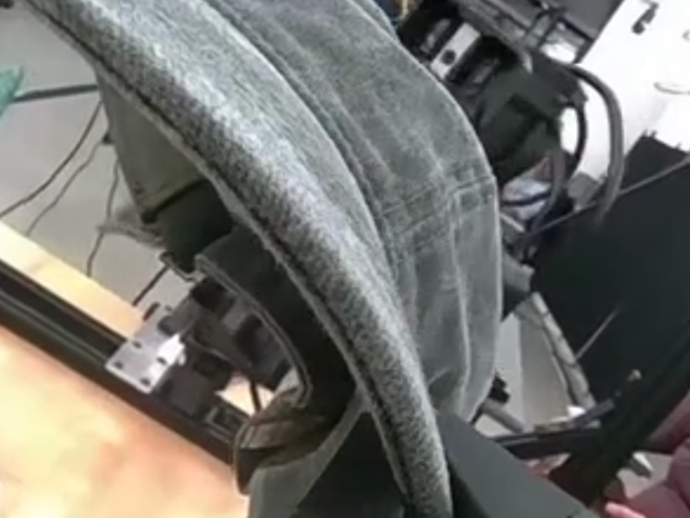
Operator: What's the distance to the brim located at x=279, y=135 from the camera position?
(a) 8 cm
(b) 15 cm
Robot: a
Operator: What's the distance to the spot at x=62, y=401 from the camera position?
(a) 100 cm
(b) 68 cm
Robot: b
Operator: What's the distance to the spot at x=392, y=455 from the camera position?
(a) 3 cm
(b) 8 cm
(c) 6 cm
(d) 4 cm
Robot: b
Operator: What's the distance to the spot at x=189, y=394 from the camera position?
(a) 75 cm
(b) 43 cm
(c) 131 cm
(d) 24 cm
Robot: a
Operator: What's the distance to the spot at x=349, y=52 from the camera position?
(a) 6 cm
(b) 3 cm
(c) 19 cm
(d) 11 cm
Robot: d
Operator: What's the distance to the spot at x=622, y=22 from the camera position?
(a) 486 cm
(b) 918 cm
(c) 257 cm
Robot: a
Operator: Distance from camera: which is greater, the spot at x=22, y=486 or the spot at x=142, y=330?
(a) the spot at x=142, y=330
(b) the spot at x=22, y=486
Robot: a
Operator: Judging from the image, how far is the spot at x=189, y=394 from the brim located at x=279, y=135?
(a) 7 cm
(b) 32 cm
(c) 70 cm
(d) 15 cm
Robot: c
